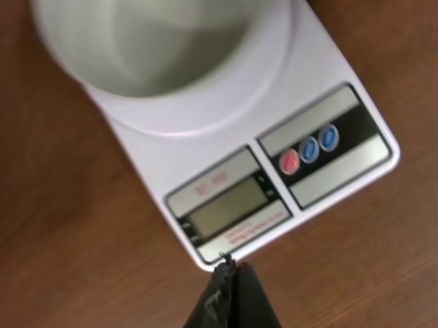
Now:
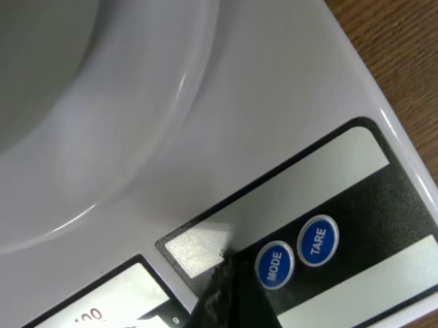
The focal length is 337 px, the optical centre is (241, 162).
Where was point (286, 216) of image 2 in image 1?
[315, 126]
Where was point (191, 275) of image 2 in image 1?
[271, 156]
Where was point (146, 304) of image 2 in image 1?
[248, 171]
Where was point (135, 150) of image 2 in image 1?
[254, 92]
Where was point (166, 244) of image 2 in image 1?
[260, 140]
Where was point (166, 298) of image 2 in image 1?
[258, 168]
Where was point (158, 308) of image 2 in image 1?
[254, 173]
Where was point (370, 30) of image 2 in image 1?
[353, 51]
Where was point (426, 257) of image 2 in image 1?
[377, 146]
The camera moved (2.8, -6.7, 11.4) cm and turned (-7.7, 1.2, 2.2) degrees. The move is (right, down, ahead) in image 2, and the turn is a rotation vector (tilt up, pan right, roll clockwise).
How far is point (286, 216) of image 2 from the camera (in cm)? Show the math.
In image 1: (315, 126)
Lens distortion: small
With the camera's turn undone = (315, 126) rotated by (7.7, -1.2, -2.2) degrees = (307, 77)
Disparity in y = 77 - 216 = -139 px
Pixels from centre = 77 - 162 = -85 px
Depth = (focal length * move down - pixels from centre * move ahead) / disparity = (337 * (-6.7) - (-85) * 11.4) / (-139) = (-2257.9 - (-969)) / (-139) = -1288.9 / (-139) = 9.3 cm
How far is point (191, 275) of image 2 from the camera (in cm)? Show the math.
In image 1: (271, 156)
Lens distortion: small
With the camera's turn undone = (271, 156) rotated by (7.7, -1.2, -2.2) degrees = (263, 109)
Disparity in y = 109 - 275 = -166 px
Pixels from centre = 109 - 162 = -53 px
Depth = (focal length * move down - pixels from centre * move ahead) / disparity = (337 * (-6.7) - (-53) * 11.4) / (-166) = (-2257.9 - (-604.2)) / (-166) = -1653.7 / (-166) = 10.0 cm
